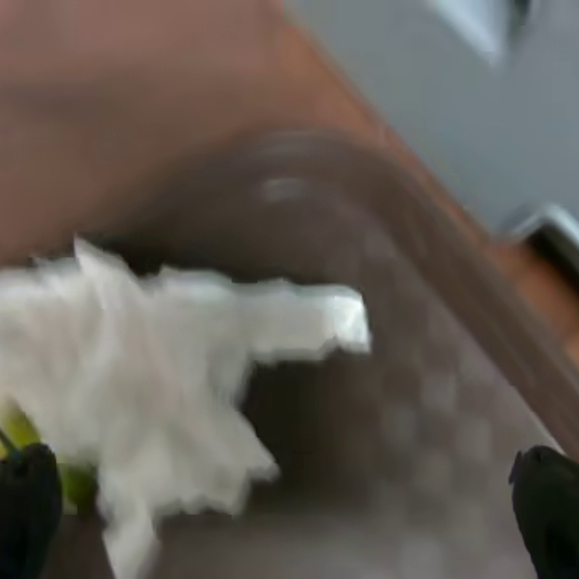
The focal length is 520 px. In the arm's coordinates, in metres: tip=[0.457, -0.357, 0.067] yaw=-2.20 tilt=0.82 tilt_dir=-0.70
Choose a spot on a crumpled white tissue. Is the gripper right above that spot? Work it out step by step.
Crumpled white tissue: at (131, 378)
Where the gripper would land: (265, 480)
Offset right in the picture ≈ -0.038 m
Offset up in the picture ≈ 0.025 m
Picture right, in the arm's axes = (cos(yaw), sin(yaw)) = (cos(-2.20), sin(-2.20)) = (-0.589, -0.808)
Picture up, in the arm's axes = (-sin(yaw), cos(yaw)) = (0.808, -0.589)
Move = offset right × picture right + offset up × picture up = -0.038 × (-0.589, -0.808) + 0.025 × (0.808, -0.589) = (0.043, 0.016) m
Goal = tip + move = (0.457, -0.357) + (0.043, 0.016) = (0.500, -0.341) m
Length of the move = √(0.043² + 0.016²) = 0.046 m
Lined up (within 0.02 m)? 0.046 ≥ 0.02, so no
